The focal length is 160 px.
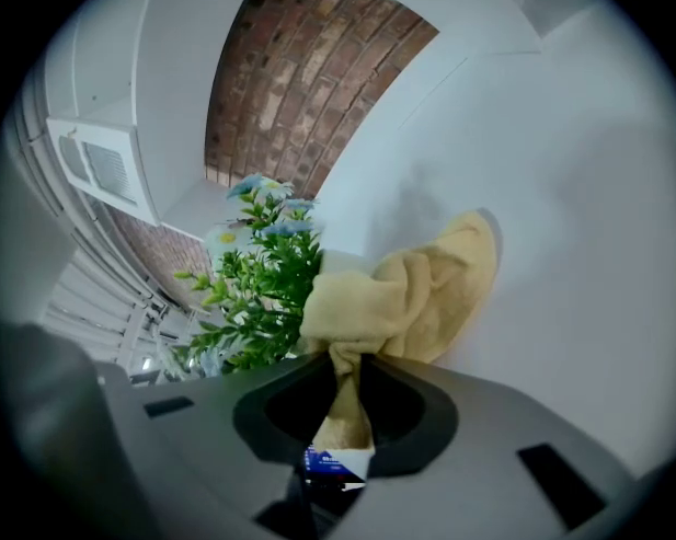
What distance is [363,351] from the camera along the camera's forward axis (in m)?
0.10

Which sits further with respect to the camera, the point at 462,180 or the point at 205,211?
the point at 205,211

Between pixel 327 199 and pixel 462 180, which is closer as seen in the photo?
pixel 462 180

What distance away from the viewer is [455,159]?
15.1 centimetres

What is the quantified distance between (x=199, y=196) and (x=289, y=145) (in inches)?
13.70

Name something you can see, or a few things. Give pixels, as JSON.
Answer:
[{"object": "cloth", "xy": [407, 299]}]

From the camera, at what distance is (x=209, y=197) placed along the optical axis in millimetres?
468

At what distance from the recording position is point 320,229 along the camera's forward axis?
0.64m

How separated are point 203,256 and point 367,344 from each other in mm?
1424

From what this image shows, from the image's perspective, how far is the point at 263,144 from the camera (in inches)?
17.81

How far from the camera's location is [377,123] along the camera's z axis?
0.32 metres

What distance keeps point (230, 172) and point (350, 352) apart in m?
0.76

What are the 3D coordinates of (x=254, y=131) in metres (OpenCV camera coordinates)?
(-0.273, -0.445, 0.416)

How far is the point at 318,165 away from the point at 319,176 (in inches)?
1.63

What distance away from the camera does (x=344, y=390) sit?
3.81 inches

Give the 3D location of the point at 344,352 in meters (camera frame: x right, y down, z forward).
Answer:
(0.004, 0.051, 0.097)

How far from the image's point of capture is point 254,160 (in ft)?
1.64

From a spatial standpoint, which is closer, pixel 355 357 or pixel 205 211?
pixel 355 357
